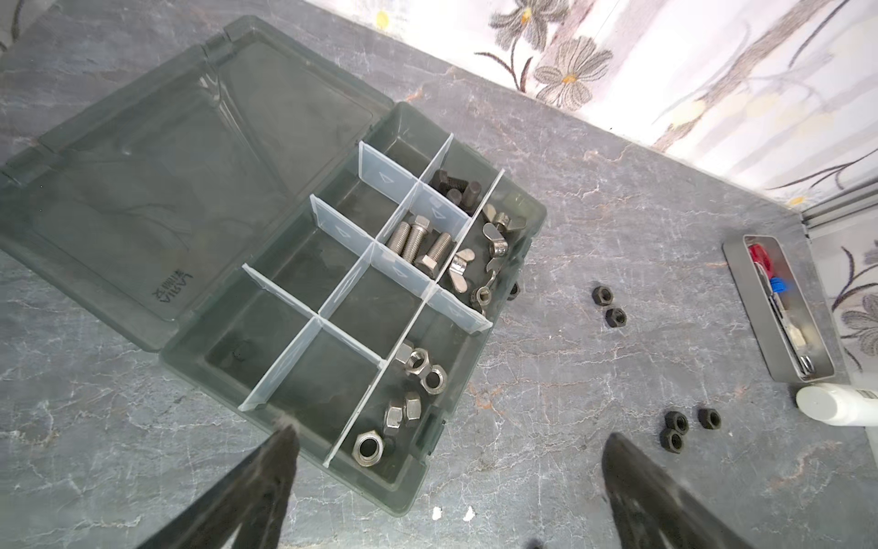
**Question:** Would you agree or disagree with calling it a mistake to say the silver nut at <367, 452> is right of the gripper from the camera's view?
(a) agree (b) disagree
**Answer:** a

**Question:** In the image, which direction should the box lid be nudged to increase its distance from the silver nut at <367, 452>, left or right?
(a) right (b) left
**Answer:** b

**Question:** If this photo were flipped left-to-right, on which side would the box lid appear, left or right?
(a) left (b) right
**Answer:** b

